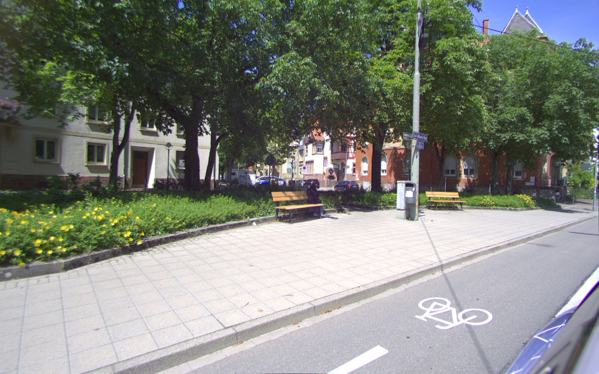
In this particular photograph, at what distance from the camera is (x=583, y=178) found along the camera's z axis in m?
34.8

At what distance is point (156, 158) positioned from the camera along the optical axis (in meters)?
26.4

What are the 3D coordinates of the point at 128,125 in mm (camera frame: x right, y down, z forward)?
(-11410, -3800, 21101)

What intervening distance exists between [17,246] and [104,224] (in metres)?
1.01

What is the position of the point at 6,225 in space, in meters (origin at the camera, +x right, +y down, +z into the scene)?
(-3.75, 0.52, 4.02)

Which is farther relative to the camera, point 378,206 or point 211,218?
point 378,206

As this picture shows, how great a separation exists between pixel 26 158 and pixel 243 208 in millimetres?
19617

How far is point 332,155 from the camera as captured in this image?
57.4m

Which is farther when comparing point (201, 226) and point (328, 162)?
point (328, 162)

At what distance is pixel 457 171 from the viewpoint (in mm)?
35763

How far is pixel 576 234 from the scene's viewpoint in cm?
975

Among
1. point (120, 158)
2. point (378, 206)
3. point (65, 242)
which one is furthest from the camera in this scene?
point (120, 158)

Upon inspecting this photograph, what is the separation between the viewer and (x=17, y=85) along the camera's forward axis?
291 inches

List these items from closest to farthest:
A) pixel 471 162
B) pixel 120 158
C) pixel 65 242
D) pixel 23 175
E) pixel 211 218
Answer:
pixel 65 242 < pixel 211 218 < pixel 23 175 < pixel 120 158 < pixel 471 162

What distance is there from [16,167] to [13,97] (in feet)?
13.7

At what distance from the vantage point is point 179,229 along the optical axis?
252 inches

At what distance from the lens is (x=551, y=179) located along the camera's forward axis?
35.3m

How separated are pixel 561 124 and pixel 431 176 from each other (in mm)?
19000

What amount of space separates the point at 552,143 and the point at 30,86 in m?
24.6

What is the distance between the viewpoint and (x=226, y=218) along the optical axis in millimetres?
7788

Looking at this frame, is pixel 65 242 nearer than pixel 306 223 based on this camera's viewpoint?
Yes

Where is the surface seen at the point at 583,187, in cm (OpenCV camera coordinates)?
(3001, 44, 3222)

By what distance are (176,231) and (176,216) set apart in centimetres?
45
